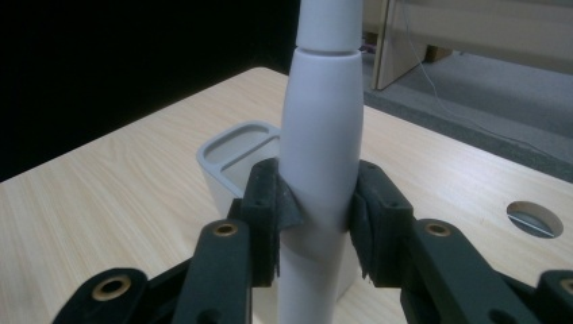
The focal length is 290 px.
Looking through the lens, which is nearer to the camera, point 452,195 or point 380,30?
point 452,195

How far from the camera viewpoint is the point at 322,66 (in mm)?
73

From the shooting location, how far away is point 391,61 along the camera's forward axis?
1.744 metres

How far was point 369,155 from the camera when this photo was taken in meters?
0.402

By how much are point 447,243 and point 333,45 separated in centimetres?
5.3

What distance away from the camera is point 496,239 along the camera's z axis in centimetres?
29.5

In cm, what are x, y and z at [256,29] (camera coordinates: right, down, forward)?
(-13.2, -59.0, 129.9)

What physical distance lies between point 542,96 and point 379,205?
7.225 ft

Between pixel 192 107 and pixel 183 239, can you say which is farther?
pixel 192 107

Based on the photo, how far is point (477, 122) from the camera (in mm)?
1539

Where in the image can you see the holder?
(237, 149)

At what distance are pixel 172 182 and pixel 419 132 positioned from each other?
358 millimetres

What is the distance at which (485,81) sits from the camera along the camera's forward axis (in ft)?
6.039

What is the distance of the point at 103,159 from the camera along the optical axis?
1.427 feet

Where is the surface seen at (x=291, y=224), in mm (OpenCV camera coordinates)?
(2, 18, 85)

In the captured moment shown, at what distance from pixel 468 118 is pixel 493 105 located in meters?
0.214

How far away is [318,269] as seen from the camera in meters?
0.102

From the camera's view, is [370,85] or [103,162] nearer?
[103,162]

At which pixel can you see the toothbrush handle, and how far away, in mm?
(319, 162), 82 mm
